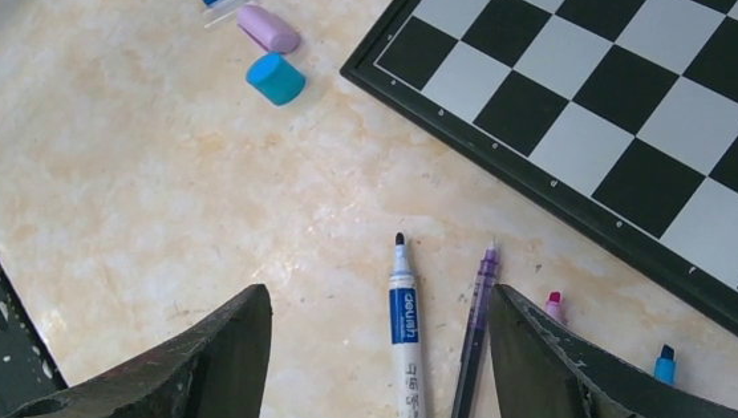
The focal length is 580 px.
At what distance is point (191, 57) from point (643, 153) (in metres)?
0.31

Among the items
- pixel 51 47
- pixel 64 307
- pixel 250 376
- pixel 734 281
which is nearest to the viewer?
pixel 250 376

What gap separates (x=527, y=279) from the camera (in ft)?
0.93

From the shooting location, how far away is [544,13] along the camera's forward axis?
0.972 feet

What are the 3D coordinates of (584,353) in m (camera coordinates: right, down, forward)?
(0.037, 0.025, 0.097)

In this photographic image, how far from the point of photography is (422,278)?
305 mm

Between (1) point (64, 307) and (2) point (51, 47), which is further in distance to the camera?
(2) point (51, 47)

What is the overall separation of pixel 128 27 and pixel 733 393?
459 mm

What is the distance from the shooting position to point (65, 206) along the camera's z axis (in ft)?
1.39

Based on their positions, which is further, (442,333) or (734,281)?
(442,333)

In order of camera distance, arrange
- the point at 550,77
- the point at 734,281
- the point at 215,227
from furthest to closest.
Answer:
1. the point at 215,227
2. the point at 550,77
3. the point at 734,281

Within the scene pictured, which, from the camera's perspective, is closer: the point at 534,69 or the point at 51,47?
the point at 534,69

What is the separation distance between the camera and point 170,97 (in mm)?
413

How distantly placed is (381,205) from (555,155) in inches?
3.97

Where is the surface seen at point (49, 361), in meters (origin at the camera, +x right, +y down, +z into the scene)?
(-0.214, 0.103, 0.392)

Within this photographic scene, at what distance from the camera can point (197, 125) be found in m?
0.40

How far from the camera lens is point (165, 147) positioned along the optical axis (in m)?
0.40

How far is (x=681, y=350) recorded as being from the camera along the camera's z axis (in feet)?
0.82

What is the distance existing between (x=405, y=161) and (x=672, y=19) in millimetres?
152

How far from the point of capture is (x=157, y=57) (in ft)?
1.41

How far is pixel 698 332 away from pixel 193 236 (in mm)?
290

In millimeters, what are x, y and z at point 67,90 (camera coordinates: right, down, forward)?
(-236, -92, 459)

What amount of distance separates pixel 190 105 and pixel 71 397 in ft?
1.14
